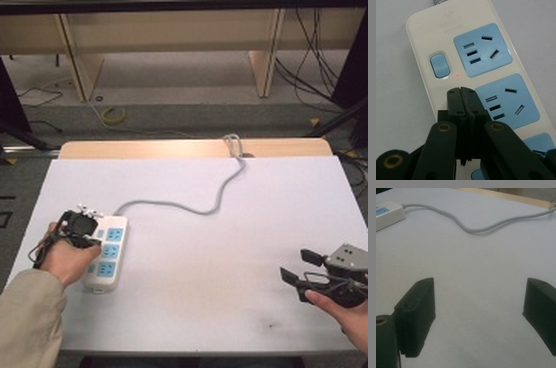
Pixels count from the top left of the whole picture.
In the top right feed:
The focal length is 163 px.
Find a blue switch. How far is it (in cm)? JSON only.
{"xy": [440, 65], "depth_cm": 12.1}
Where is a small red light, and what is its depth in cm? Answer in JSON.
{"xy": [457, 76], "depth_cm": 11.7}
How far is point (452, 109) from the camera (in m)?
0.08
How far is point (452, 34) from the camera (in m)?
0.12
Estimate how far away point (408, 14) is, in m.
0.17
